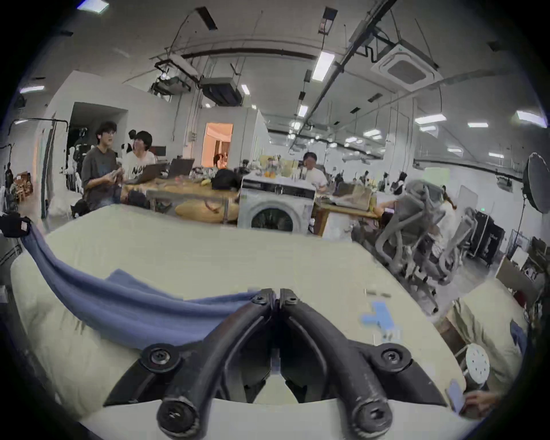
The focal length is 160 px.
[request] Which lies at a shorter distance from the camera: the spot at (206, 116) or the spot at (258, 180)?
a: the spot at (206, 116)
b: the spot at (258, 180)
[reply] b: the spot at (258, 180)
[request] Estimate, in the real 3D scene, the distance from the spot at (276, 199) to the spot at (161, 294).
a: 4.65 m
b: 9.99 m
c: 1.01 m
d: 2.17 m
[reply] c: 1.01 m
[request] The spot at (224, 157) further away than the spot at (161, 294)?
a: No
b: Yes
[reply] b: Yes
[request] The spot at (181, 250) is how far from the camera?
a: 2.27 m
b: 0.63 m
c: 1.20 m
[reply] b: 0.63 m
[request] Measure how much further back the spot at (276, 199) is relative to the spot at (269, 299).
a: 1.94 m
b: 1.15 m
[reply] b: 1.15 m
